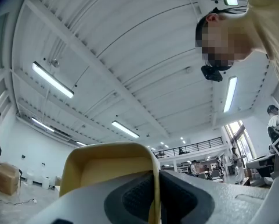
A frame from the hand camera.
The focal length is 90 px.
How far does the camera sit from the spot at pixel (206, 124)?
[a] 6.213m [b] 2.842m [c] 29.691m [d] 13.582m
b
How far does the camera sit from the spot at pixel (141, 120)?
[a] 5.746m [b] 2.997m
b
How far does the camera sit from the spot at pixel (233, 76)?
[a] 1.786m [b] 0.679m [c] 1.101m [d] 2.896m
c
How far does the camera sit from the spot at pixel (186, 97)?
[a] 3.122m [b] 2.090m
b
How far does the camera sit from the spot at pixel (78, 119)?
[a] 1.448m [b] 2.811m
b
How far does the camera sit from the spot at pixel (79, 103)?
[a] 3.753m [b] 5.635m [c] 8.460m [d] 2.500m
d
